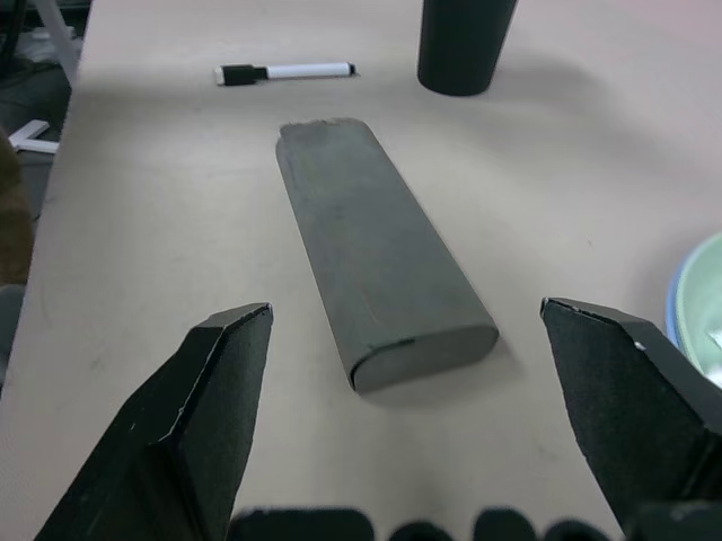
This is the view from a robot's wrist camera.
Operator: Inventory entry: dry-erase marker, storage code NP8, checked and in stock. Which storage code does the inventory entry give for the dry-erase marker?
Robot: The storage code is NP8.
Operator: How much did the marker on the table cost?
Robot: Can't tell from the photo
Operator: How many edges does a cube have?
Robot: A cube has twelve edges.
Operator: Say how far the surface at (144, 220) is from the surface at (334, 336). [centimetres]
Robot: 11.8 cm
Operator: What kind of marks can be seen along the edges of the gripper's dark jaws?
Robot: Pale scuffs and worn edges
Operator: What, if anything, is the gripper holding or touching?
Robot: The gripper isn't holding or touching anything, as its jaws are open.
Operator: Quick check: how far is the surface at (295, 264) from the black cup @ (463, 43)? [centimetres]
Robot: 20.5 cm
